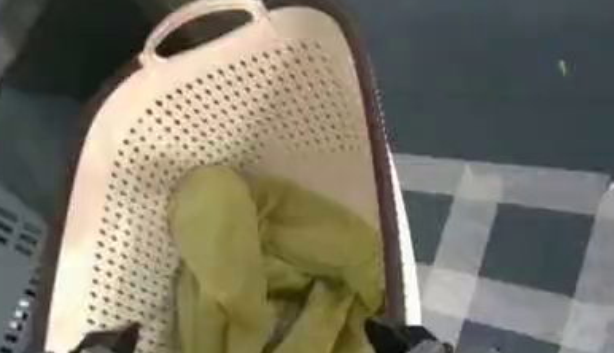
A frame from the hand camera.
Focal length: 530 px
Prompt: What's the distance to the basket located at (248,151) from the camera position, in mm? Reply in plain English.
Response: Relative to the camera, the basket located at (248,151) sits at a depth of 575 mm.

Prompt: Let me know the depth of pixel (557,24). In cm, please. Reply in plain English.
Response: Seen from the camera, pixel (557,24) lies at a depth of 57.8 cm.

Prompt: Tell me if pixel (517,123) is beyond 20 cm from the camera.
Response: yes

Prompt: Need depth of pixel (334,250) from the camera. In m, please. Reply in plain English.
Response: Along the camera's viewing axis, pixel (334,250) is 0.504 m out.

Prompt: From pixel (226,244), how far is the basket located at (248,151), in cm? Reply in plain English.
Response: The segment joining pixel (226,244) and the basket located at (248,151) has a length of 11.3 cm.

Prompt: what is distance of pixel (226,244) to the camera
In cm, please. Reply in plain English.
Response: Pixel (226,244) appears at a camera distance of 51.5 cm.

